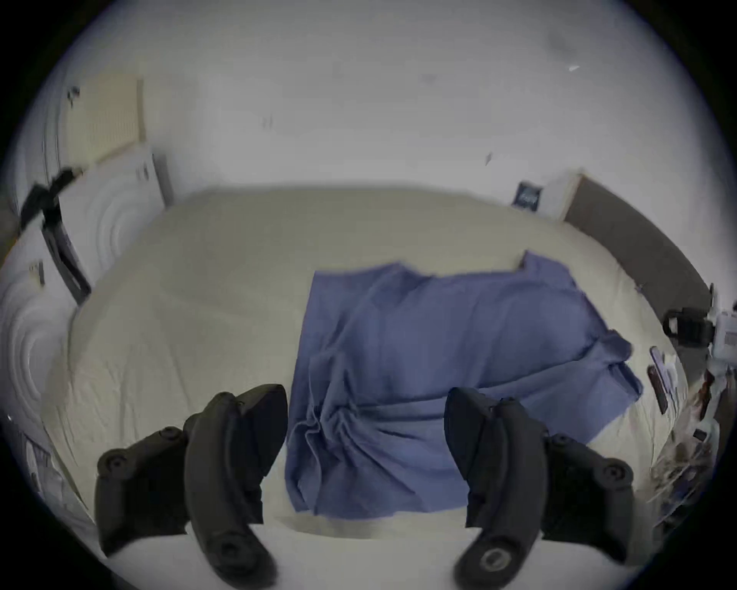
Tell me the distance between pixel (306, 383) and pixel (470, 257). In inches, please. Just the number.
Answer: 16.0
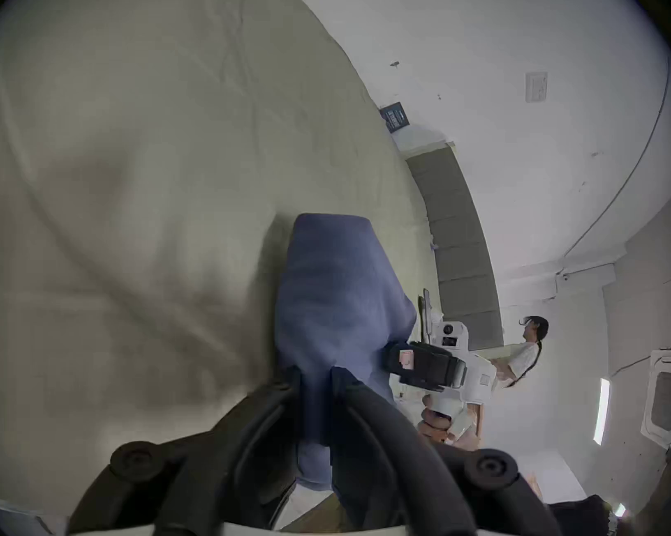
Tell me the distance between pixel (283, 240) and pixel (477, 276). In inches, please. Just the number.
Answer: 40.7
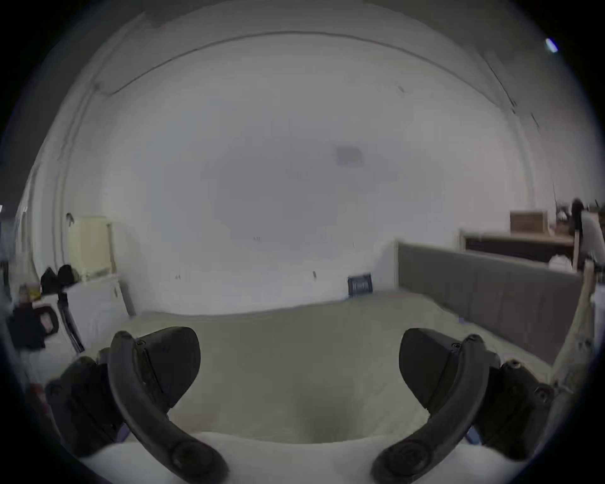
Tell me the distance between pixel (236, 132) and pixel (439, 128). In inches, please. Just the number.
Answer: 73.4
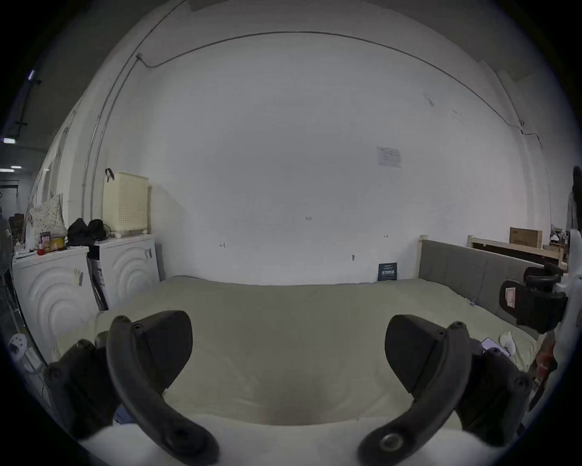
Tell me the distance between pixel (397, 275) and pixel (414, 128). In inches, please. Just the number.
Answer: 52.2
